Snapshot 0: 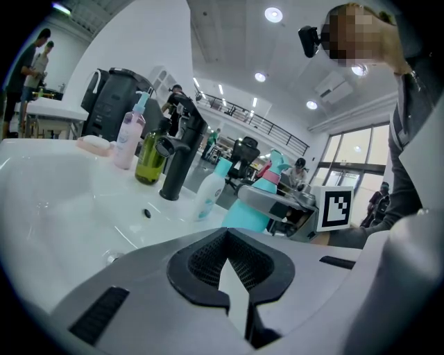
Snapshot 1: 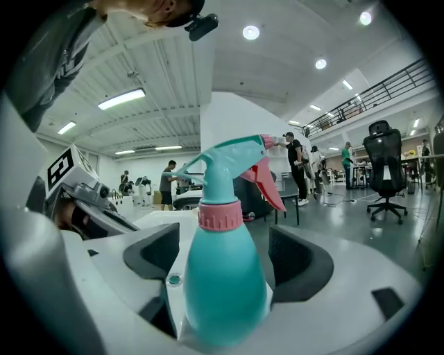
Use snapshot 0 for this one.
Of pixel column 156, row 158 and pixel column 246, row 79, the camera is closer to pixel column 156, row 158.
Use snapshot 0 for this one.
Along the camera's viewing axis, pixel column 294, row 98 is 388 cm out.
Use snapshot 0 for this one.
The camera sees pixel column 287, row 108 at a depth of 448 cm.
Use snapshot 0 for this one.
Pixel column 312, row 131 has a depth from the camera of 436 cm.
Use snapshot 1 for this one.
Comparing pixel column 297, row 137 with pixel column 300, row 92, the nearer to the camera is pixel column 297, row 137.
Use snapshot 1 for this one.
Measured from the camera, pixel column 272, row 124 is 290 cm away.
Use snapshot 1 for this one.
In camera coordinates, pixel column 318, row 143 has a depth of 410 cm.
